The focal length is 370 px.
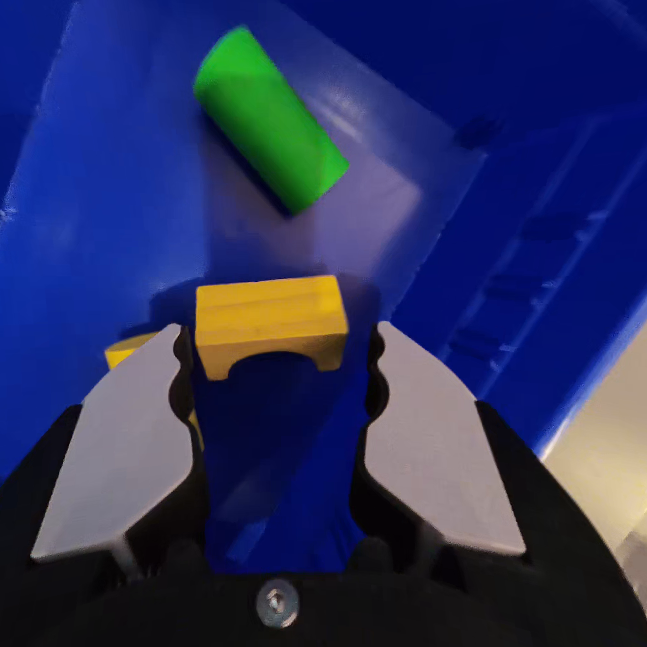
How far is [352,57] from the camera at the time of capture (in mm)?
168

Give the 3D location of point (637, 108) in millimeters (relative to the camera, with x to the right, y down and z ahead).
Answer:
(96, -67, 133)

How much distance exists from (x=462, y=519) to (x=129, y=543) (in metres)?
0.058

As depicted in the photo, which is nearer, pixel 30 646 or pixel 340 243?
pixel 30 646

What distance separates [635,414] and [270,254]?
243 millimetres

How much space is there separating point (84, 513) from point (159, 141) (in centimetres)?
15.3

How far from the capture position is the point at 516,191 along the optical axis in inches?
6.38

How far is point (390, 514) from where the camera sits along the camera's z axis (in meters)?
0.068

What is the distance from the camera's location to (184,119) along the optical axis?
0.520 ft

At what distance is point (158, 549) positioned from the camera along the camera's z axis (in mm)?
62

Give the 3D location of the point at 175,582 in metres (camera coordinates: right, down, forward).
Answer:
(-0.021, 0.037, 0.048)

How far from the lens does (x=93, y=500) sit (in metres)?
0.061

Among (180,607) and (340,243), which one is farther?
(340,243)

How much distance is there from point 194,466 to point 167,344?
4.9 centimetres

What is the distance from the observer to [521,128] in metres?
0.167

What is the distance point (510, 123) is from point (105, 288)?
0.190 m

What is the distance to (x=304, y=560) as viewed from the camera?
0.538 feet

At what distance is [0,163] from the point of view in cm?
13.7

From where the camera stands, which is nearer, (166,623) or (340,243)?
(166,623)

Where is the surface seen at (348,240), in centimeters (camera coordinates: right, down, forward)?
(1.0, -3.9, 18.4)

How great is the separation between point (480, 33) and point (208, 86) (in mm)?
93
